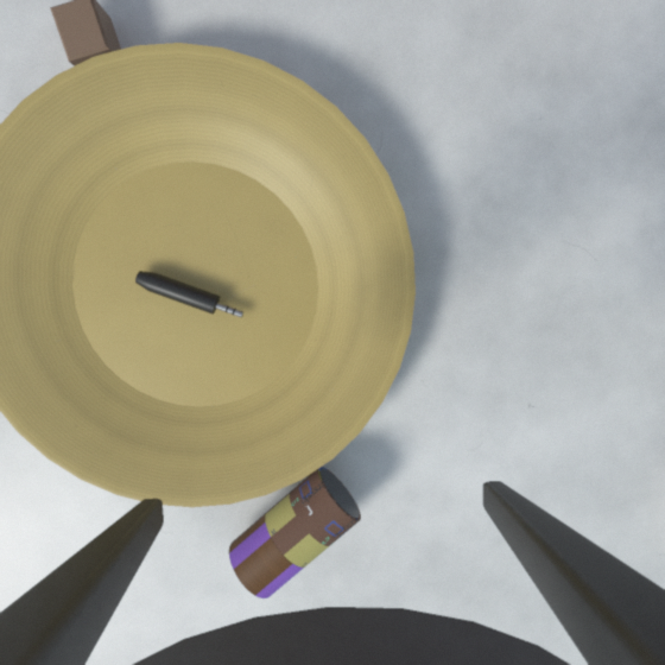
Q1. Need depth of the plug at column 183, row 293 from the camera.
A1. 22.7 cm

Q2. Camera-to-plate at column 221, row 222 range?
A2. 23.2 cm

Q3. distance the battery at column 293, row 533 and the plate at column 221, row 222
A3. 15.4 cm

Q4. Please estimate how far the spot at column 468, row 600 lies from the plug at column 183, row 293.
A4. 22.8 cm

Q5. What's the spatial distance between the block at column 84, row 30 and the spot at column 266, row 584?
A5. 26.3 cm

Q6. How much distance separates the camera from the battery at column 293, row 533?
A6. 22.4 cm

Q7. I'm checking: the block at column 84, row 30 further than 46 cm from the camera? True or false?
A7. false

Q8. Looking at this photo, what's the depth of the spot at column 86, row 247?
A8. 23.2 cm

